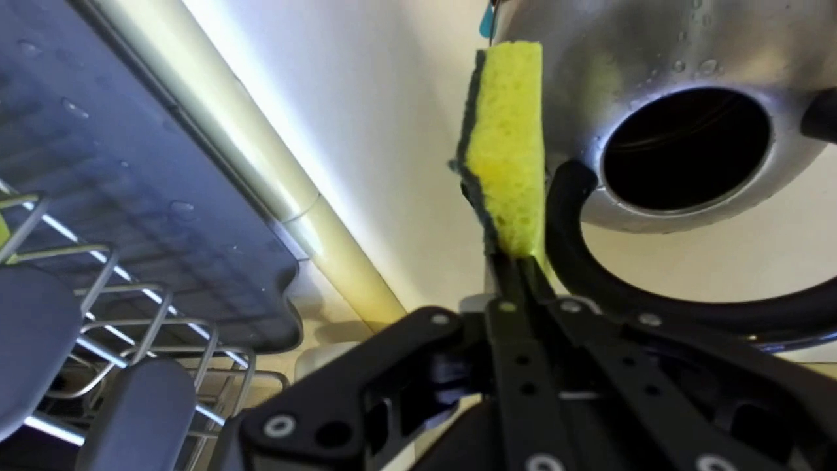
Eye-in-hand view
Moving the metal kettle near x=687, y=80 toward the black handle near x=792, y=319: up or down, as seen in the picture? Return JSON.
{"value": "down"}
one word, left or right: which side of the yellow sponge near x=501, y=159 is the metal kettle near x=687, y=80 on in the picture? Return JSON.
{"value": "right"}
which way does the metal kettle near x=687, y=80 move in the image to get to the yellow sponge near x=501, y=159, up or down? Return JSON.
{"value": "down"}
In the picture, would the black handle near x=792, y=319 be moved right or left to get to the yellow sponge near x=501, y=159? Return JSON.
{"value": "left"}
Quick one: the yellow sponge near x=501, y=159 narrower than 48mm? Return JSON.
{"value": true}
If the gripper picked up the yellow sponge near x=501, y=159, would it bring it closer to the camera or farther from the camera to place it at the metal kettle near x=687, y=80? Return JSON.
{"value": "farther"}
